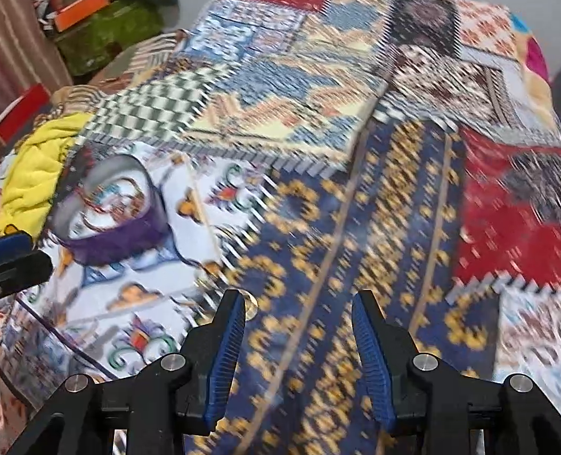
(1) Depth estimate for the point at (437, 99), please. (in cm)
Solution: 42.5
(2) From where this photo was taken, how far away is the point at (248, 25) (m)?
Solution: 0.583
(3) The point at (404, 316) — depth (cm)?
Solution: 18.4
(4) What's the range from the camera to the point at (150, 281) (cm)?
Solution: 23.2
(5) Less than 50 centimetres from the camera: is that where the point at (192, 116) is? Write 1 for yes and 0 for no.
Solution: 1
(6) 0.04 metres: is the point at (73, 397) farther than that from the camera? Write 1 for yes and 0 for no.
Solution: 1
